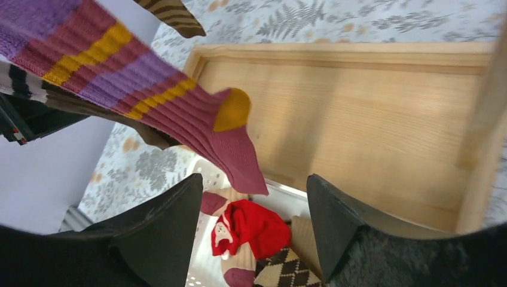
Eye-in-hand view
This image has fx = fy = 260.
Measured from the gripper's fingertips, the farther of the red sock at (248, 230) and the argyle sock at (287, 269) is the red sock.
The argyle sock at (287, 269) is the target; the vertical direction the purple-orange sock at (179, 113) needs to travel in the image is down.
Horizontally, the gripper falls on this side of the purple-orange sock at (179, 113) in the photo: right
